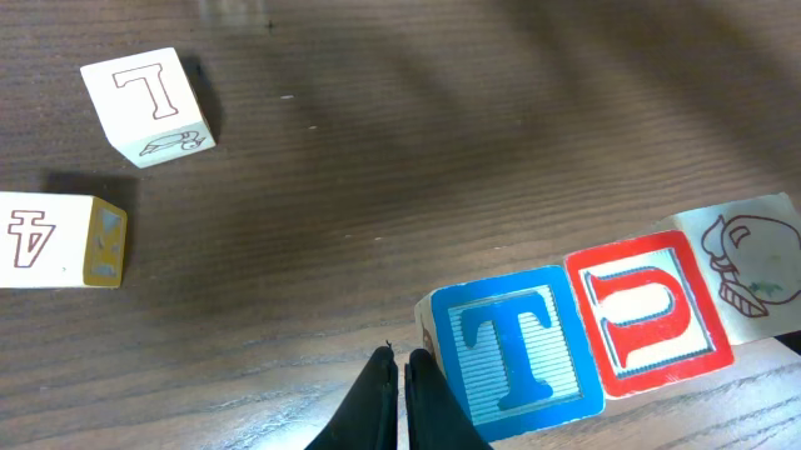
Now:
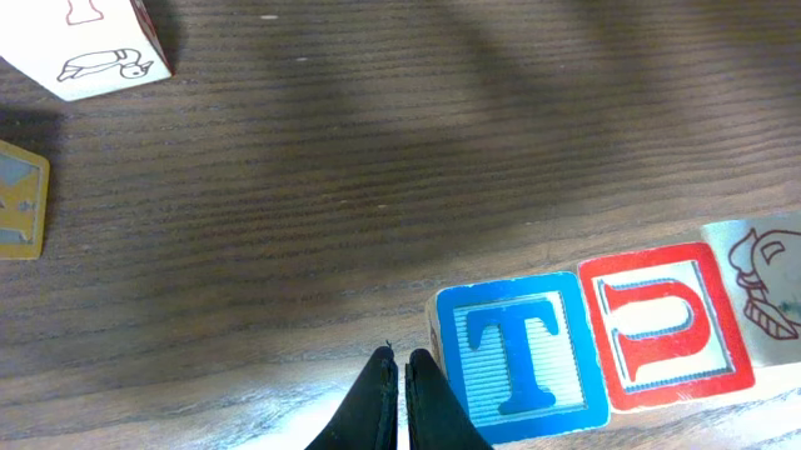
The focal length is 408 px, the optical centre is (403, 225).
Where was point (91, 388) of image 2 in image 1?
[157, 387]
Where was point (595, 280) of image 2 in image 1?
moved
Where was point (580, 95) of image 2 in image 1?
[536, 143]
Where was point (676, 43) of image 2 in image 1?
[614, 97]
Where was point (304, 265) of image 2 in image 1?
[319, 287]
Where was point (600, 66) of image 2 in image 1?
[551, 119]
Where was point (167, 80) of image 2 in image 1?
[212, 149]
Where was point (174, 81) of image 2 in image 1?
[217, 149]
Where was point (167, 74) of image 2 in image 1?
[213, 144]
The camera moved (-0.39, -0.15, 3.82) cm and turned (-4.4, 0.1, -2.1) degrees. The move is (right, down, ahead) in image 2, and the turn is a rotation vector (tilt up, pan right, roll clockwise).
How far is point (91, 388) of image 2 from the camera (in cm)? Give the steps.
Same point in image 1: (157, 387)
Lens distortion: small
Without the rotation = (157, 387) rotated by (4.4, -0.1, 2.1) degrees = (157, 343)
Disparity in x = 157 − 91 = 66 px
Pixels from centre = 157 − 403 = -246 px
Depth = (focal length × move right − pixels from centre × move ahead) / disparity = (408 × (-0.39) − (-246) × 3.82) / 66 = (-159.12 − (-939.72)) / 66 = 780.6 / 66 = 11.8 cm
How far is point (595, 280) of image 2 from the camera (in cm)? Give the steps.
Same point in image 1: it moved, so can't triangulate
Depth ≈ 8.2 cm
